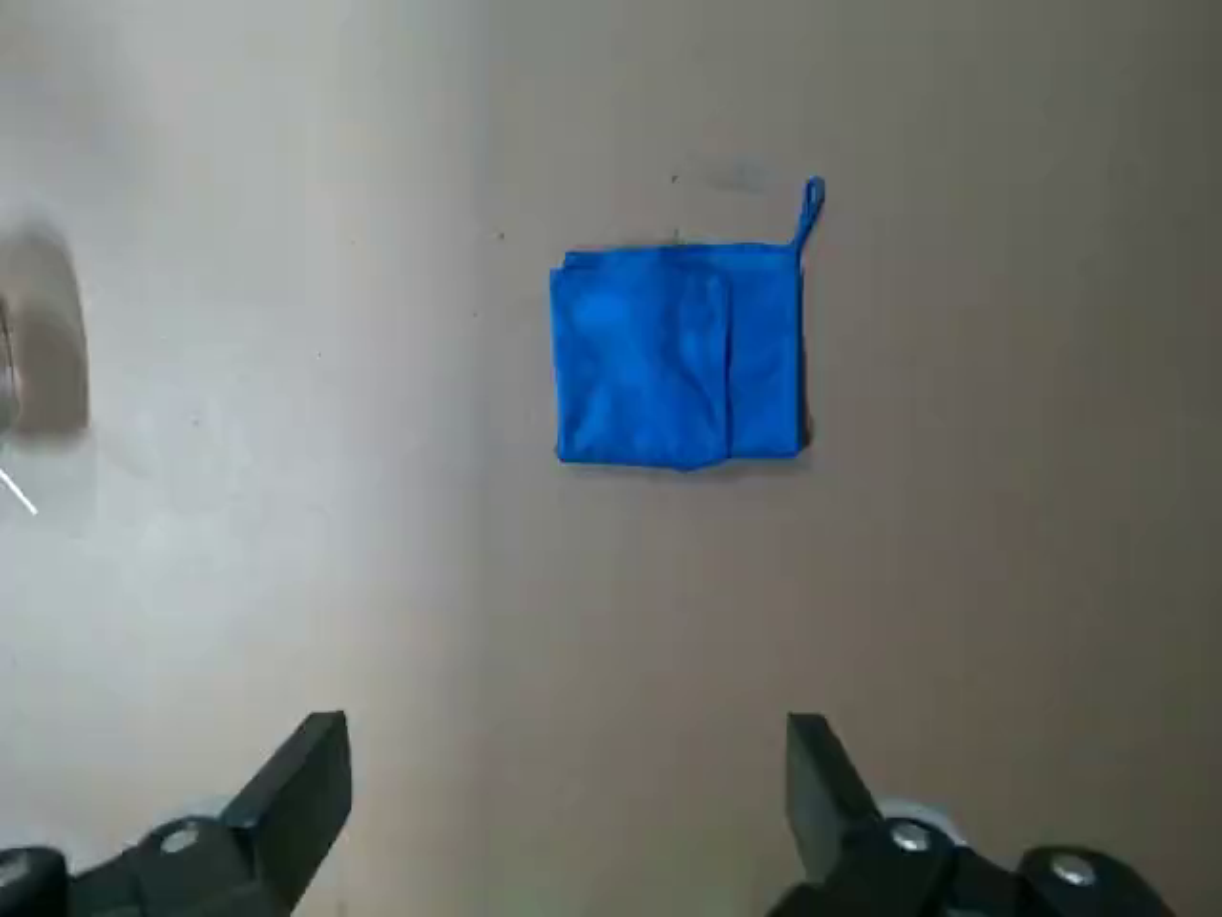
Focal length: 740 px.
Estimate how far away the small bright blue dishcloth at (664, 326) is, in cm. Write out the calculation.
Real size ≈ 16.9 cm
Edges: (552, 331), (800, 322)
Size in pixels = √((800 − 552)² + (331 − 322)²) = 248 px
Depth = focal length × real size ÷ size in pixels = 740 × 16.9 ÷ 248 = 50.4 cm
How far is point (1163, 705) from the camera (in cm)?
54.7
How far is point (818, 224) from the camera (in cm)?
49.3
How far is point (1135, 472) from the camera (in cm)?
51.6
